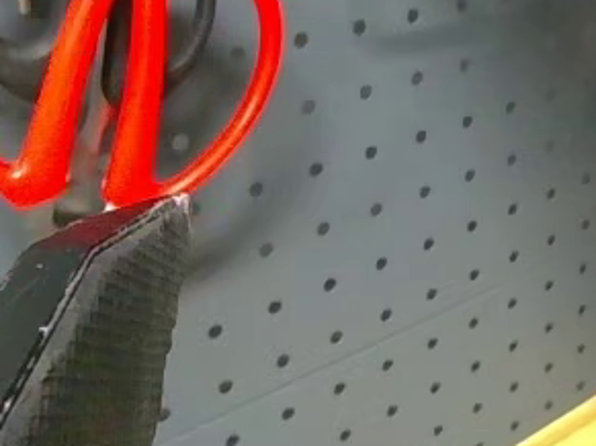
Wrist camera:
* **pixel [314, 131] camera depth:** 295 millimetres
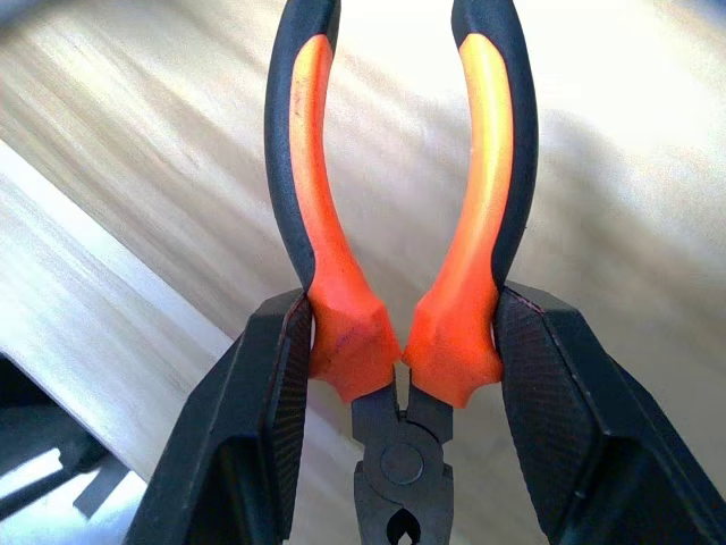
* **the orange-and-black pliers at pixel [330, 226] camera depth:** 87 millimetres
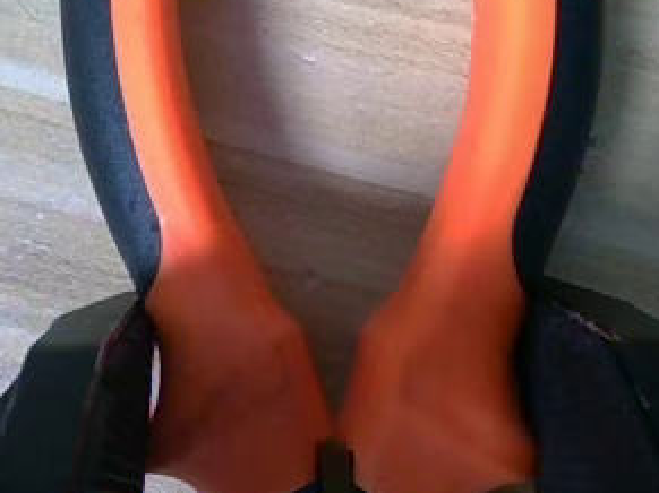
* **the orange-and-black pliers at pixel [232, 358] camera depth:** 89 millimetres
